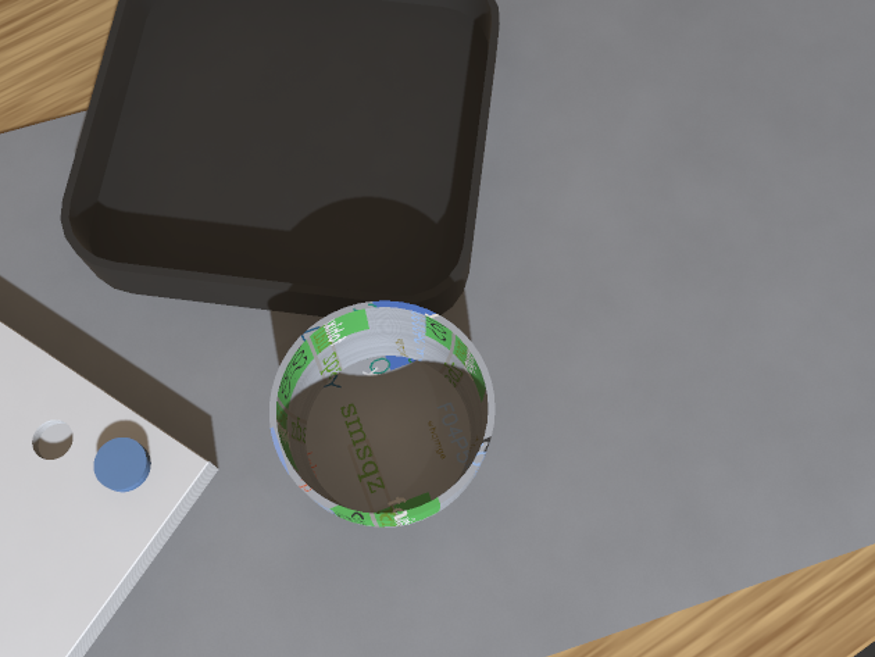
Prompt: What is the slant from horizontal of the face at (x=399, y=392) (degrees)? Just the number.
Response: 0

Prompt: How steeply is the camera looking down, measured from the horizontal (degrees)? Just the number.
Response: 71

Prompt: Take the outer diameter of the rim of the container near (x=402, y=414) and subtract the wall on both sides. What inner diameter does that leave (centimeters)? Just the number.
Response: 8.3

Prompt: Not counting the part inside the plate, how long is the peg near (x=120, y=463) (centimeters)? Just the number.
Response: 0.7

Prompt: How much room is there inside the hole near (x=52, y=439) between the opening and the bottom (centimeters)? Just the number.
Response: 0.7

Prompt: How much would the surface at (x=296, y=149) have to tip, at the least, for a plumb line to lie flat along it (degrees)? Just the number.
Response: 90

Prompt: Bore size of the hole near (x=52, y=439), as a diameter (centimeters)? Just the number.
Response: 1.7

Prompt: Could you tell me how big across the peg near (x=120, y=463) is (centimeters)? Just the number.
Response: 2.2

